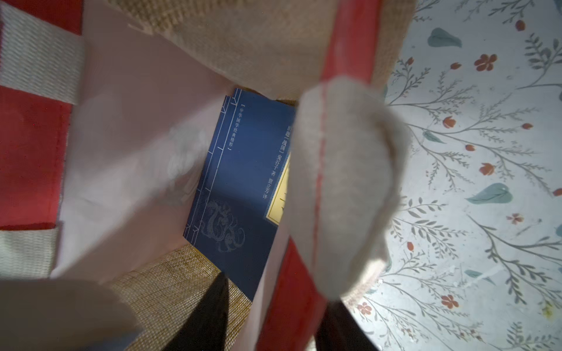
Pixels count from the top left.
1. Of the spot at (365, 317) and the spot at (269, 137), which has the smaller depth?
The spot at (269, 137).
2. How far away from the viewer does the spot at (138, 218) sit (cm)?
~17.8 centimeters.
3. Straight-line distance, the spot at (365, 317) to the spot at (190, 328) (cm)?
~26.8 centimeters.
4. From this vantage point, how far off is the spot at (499, 338) (cm)?
~19.9 centimeters.
5. camera distance: the spot at (240, 217) less than the spot at (190, 328)? (yes/no)
No.
6. Find the distance between the spot at (446, 231) and the camera. Give it in cm.
~21.6 centimeters.
